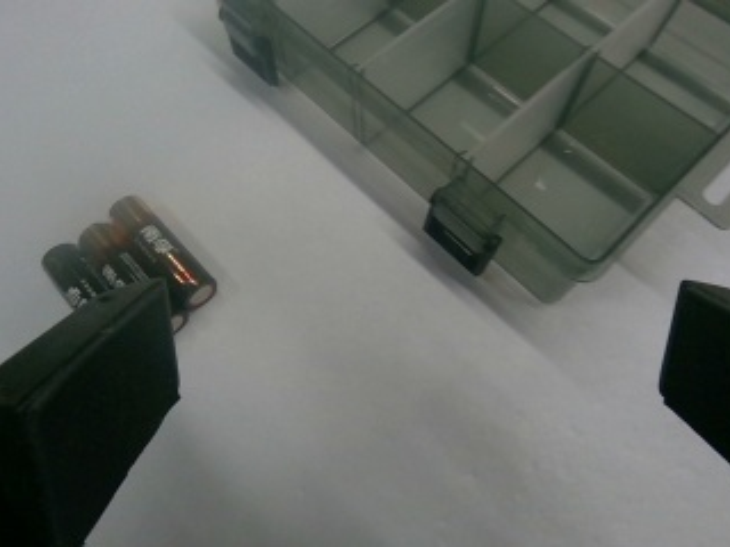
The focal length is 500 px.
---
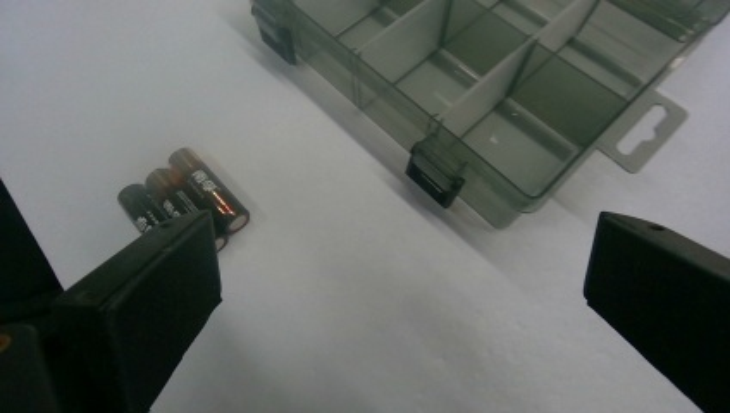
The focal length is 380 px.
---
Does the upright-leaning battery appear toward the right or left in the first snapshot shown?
Left.
